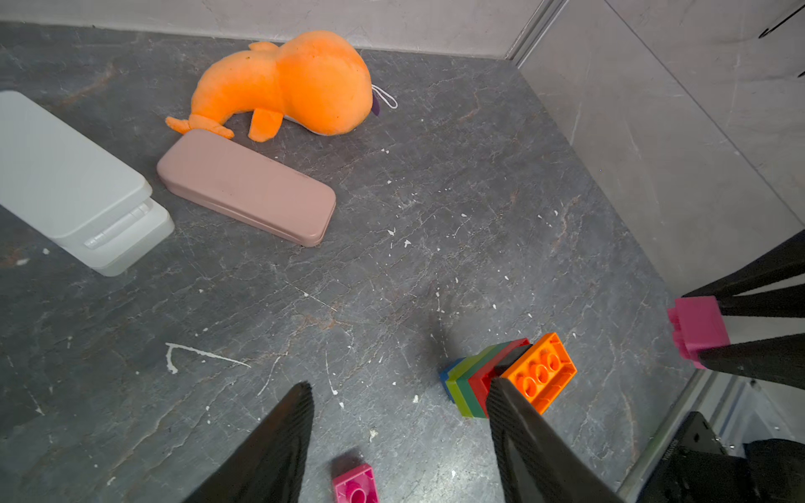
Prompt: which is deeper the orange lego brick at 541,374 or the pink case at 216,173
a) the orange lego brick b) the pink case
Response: b

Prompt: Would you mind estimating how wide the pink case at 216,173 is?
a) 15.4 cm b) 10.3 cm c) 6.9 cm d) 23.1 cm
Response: c

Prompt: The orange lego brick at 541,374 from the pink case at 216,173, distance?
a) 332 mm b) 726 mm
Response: a

